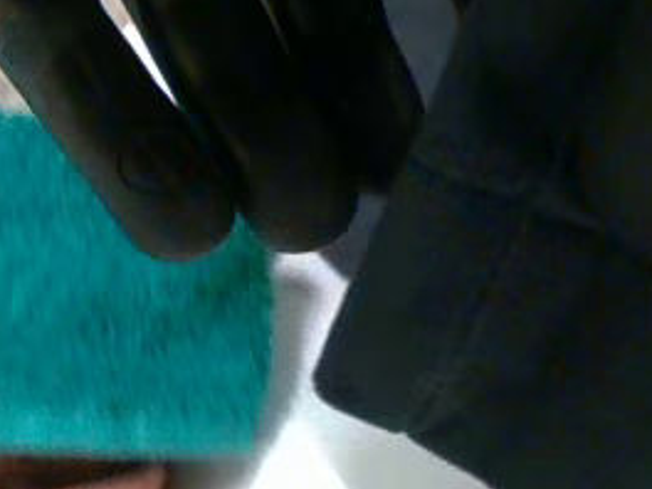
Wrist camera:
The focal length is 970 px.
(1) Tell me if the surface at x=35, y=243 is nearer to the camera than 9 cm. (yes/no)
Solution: no
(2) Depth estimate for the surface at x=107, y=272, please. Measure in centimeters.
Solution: 20
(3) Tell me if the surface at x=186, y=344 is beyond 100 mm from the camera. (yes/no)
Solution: yes
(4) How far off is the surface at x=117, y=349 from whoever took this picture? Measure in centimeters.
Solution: 20
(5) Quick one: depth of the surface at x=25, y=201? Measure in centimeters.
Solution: 21
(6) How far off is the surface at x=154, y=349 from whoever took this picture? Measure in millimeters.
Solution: 203
